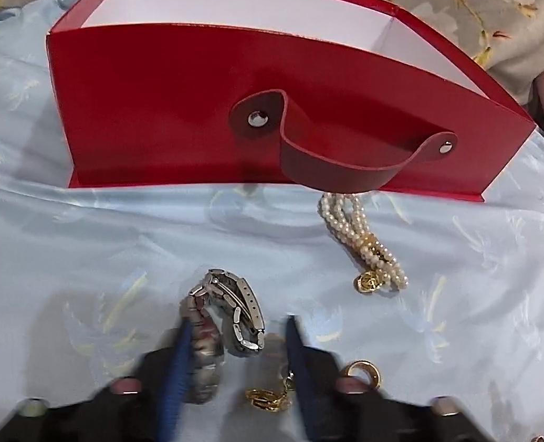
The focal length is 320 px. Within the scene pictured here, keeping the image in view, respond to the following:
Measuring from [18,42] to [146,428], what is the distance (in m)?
0.41

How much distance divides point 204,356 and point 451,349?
0.427ft

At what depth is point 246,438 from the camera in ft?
0.33

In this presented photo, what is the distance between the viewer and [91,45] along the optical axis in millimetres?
100

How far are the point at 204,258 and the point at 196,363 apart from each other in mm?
55

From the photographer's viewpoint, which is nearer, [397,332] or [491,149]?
[397,332]

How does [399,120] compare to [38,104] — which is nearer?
[399,120]

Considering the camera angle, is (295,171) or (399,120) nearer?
(295,171)

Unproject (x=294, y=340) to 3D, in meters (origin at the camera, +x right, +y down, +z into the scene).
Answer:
(0.008, 0.040, 0.105)

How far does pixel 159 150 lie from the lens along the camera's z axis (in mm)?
153

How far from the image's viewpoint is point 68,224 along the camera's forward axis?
138 millimetres

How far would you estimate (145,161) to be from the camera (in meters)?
0.16

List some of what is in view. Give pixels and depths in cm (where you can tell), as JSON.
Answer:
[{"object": "silver watch", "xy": [226, 315], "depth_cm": 12.4}, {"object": "open red box", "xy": [184, 110], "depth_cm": 13.7}, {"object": "pearl bracelet", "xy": [363, 241]}, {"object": "gold ring", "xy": [363, 372]}]

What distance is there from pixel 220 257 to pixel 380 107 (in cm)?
11.3

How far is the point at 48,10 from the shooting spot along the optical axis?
0.934ft

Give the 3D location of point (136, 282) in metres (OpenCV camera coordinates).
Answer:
(-0.059, 0.026, 0.130)

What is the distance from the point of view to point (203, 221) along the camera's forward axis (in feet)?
0.52

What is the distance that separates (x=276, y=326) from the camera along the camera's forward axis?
13.4cm
